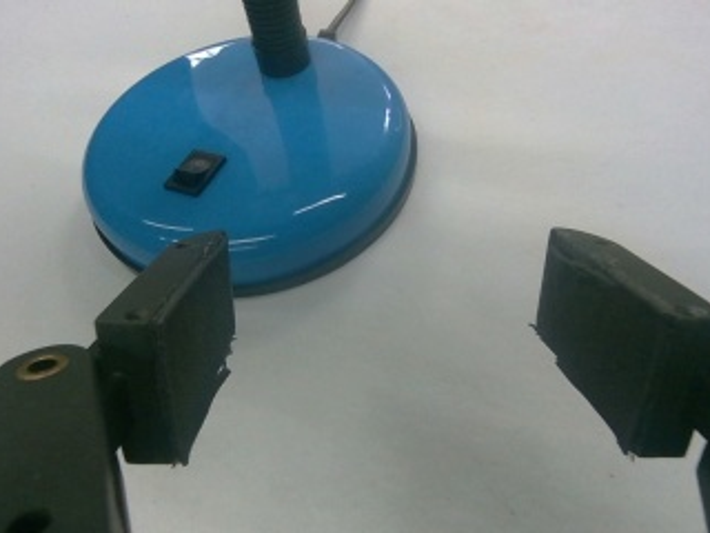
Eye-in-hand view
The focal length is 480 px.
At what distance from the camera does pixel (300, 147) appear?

approx. 0.186 m

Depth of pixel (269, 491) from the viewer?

approx. 0.138 m

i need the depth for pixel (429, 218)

approx. 0.192 m

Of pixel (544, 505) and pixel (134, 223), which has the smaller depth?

pixel (544, 505)

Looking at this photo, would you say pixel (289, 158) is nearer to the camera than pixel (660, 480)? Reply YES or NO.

NO

